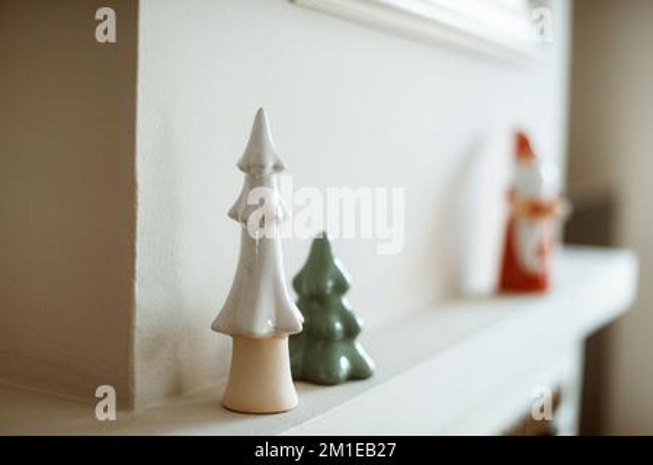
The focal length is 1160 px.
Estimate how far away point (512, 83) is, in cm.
118.7
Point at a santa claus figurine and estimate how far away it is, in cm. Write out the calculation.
Pixel: (531, 223)
Opposite edges: (525, 291), (527, 137)
Span in the image = sqrt((527 - 525)**2 + (291 - 137)**2) = 154 px
Physical span ~ 14.3 cm
Depth = focal length * physical span / span in the image = 1160 * 14.3 / 154 = 107.7 cm
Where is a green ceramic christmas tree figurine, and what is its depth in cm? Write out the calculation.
Pixel: (326, 323)
Opposite edges: (317, 237), (333, 384)
Span in the image = sqrt((333 - 317)**2 + (384 - 237)**2) = 148 px
Physical span ~ 9.8 cm
Depth = focal length * physical span / span in the image = 1160 * 9.8 / 148 = 76.8 cm
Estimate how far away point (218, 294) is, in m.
0.764
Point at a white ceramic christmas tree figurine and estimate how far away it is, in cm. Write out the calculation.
Pixel: (261, 289)
Opposite edges: (261, 109), (261, 411)
Span in the image = 411 - 109 = 302 px
Physical span ~ 18.3 cm
Depth = focal length * physical span / span in the image = 1160 * 18.3 / 302 = 70.3 cm
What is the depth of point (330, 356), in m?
0.771
